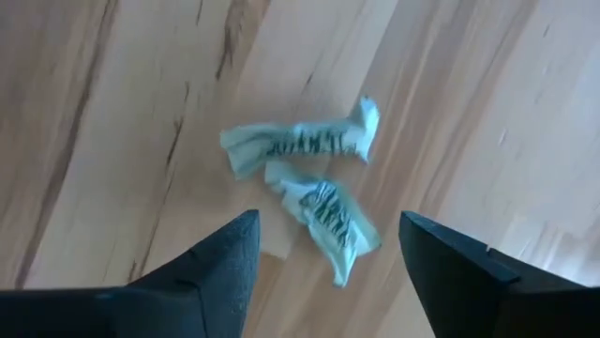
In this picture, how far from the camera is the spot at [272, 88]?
11.6cm
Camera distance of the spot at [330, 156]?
12.2cm
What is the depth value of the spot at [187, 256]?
7.1cm
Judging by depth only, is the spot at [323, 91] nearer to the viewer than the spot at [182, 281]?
nope
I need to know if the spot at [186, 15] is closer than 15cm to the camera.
yep
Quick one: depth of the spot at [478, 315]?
6.6cm
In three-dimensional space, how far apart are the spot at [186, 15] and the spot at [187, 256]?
8.7cm
